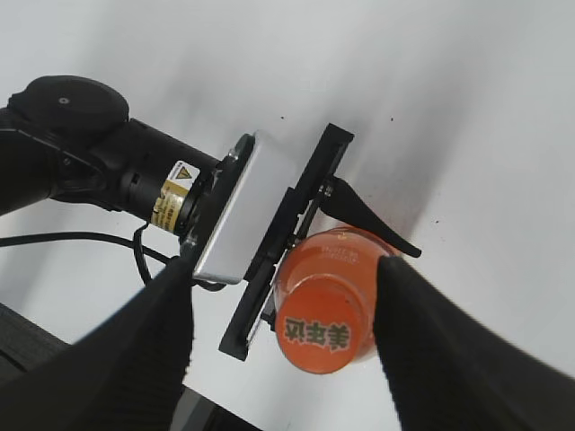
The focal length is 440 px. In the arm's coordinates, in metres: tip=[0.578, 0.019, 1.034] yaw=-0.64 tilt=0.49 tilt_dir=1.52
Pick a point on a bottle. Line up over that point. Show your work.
Bottle: pixel (326, 278)
Spot straight below the gripper: (321, 261)
Gap right in the image ~ 0.004 m
Gap up in the image ~ -0.003 m
Image right, in the arm's axes = (cos(yaw), sin(yaw)) = (cos(-0.64), sin(-0.64)) = (0.802, -0.597)
Image up, in the arm's axes = (-sin(yaw), cos(yaw)) = (0.597, 0.802)
Move = gap right * image right + gap up * image up = 0.004 * (0.802, -0.597) + (-0.003) * (0.597, 0.802) = (0.001, -0.005) m
Goal = tip + move = (0.578, 0.019) + (0.001, -0.005) = (0.579, 0.014) m
Length of the move = sqrt(0.001**2 + (-0.005)**2) = 0.005 m
Lined up before moving (within 0.02 m)? 0.005 < 0.02, so yes
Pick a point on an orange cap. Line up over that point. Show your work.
Orange cap: pixel (320, 331)
Spot straight below the gripper: (321, 261)
Gap right in the image ~ 0.005 m
Gap up in the image ~ -0.018 m
Image right, in the arm's axes = (cos(yaw), sin(yaw)) = (cos(-0.64), sin(-0.64)) = (0.802, -0.597)
Image up, in the arm's axes = (-sin(yaw), cos(yaw)) = (0.597, 0.802)
Move = gap right * image right + gap up * image up = 0.005 * (0.802, -0.597) + (-0.018) * (0.597, 0.802) = (-0.007, -0.017) m
Goal = tip + move = (0.578, 0.019) + (-0.007, -0.017) = (0.571, 0.002) m
Length of the move = sqrt((-0.007)**2 + (-0.017)**2) = 0.018 m
Lined up before moving (within 0.02 m)? 0.018 < 0.02, so yes
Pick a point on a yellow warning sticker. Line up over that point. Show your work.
Yellow warning sticker: pixel (178, 183)
Spot straight below the gripper: (321, 261)
Gap right in the image ~ -0.097 m
Gap up in the image ~ 0.032 m
Image right, in the arm's axes = (cos(yaw), sin(yaw)) = (cos(-0.64), sin(-0.64)) = (0.802, -0.597)
Image up, in the arm's axes = (-sin(yaw), cos(yaw)) = (0.597, 0.802)
Move = gap right * image right + gap up * image up = -0.097 * (0.802, -0.597) + 0.032 * (0.597, 0.802) = (-0.059, 0.084) m
Goal = tip + move = (0.578, 0.019) + (-0.059, 0.084) = (0.519, 0.103) m
Length of the move = sqrt((-0.059)**2 + 0.084**2) = 0.103 m
Lined up before moving (within 0.02 m)? 0.103 >= 0.02, so no
